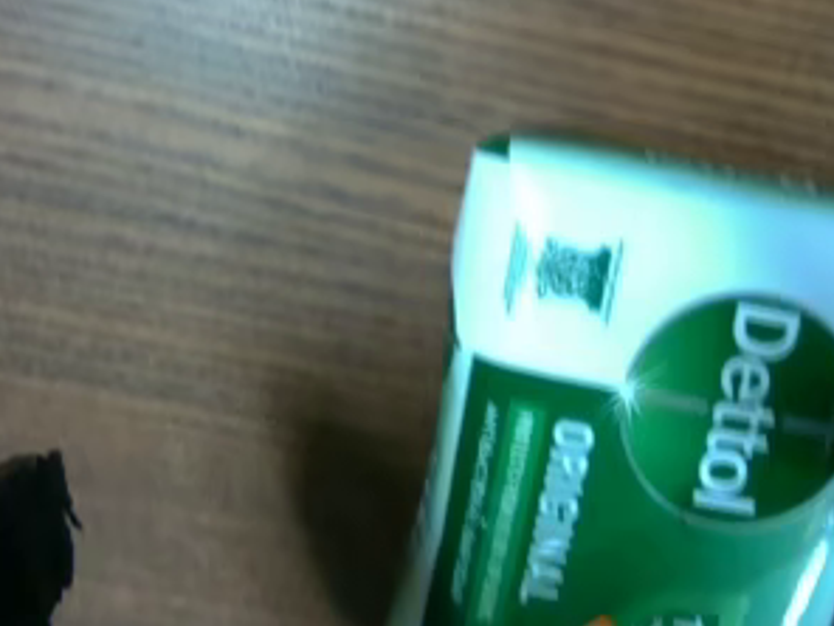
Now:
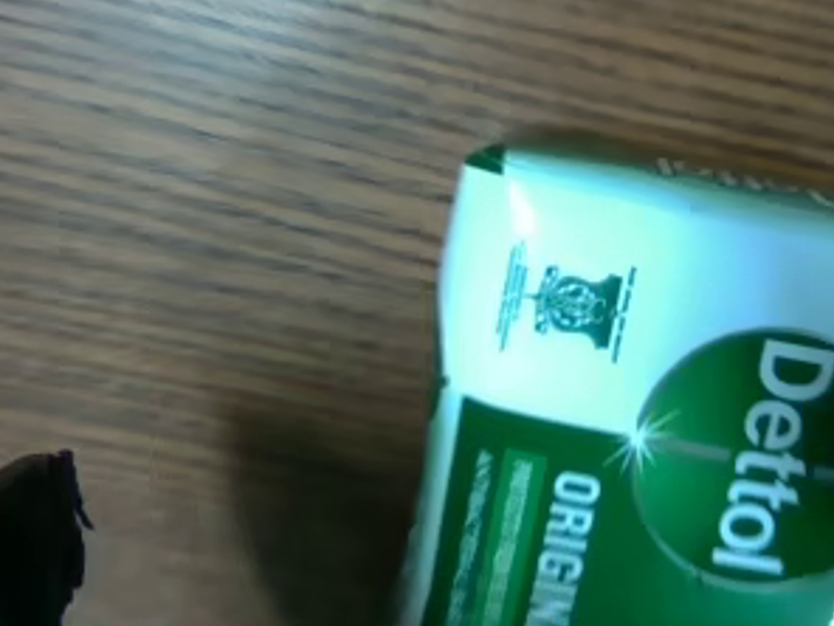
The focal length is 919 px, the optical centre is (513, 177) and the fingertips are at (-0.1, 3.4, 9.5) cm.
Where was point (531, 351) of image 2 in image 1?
[533, 313]
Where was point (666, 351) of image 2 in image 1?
[651, 313]
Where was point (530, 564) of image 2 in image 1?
[532, 504]
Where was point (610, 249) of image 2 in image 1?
[601, 224]
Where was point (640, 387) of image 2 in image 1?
[629, 345]
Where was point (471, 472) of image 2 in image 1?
[481, 421]
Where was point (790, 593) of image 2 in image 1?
[762, 531]
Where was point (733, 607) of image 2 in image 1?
[712, 544]
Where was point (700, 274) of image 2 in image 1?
[680, 245]
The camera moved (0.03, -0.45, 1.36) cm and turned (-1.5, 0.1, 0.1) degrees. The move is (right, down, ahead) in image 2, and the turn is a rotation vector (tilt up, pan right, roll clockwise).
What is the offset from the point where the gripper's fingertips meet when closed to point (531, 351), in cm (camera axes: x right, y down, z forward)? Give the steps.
Match in image 1: (533, 313)
Lens distortion: small
Corrected for the turn = (533, 313) rotated by (1.5, -0.1, -0.1) degrees = (532, 288)
Disparity in y = 288 - 351 = -63 px
Pixels from centre = 288 - 177 = 111 px
Depth = (focal length * move down - pixels from centre * move ahead) / disparity = (919 * (-0.45) - 111 * 1.36) / (-63) = (-413.55 - 150.96) / (-63) = -564.51 / (-63) = 9.0 cm
Right of the camera = (x - centre x) * depth / focal length = (531 - 513) * 9.0 / 919 = 0.2 cm
Down from the camera = (y - centre y) * depth / focal length = (351 - 177) * 9.0 / 919 = 1.7 cm
Offset = (right, down, depth) - fingertips = (0.2, 1.7, 9.0) - (-0.1, 3.4, 9.5) = (0.3, -1.7, -0.5) cm
If I closed now, would that point be between the fingertips? maybe
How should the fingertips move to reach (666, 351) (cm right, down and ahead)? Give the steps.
Match in image 1: (651, 313)
Lens distortion: small
Corrected for the turn = (651, 313) rotated by (1.5, -0.1, -0.1) degrees = (649, 288)
Disparity in y = 288 - 351 = -63 px
Pixels from centre = 288 - 177 = 111 px
Depth = (focal length * move down - pixels from centre * move ahead) / disparity = (919 * (-0.45) - 111 * 1.36) / (-63) = (-413.55 - 150.96) / (-63) = -564.51 / (-63) = 9.0 cm
Right of the camera = (x - centre x) * depth / focal length = (666 - 513) * 9.0 / 919 = 1.5 cm
Down from the camera = (y - centre y) * depth / focal length = (351 - 177) * 9.0 / 919 = 1.7 cm
Offset = (right, down, depth) - fingertips = (1.5, 1.7, 9.0) - (-0.1, 3.4, 9.5) = (1.6, -1.7, -0.5) cm
If I closed now, would that point be between the fingertips? maybe
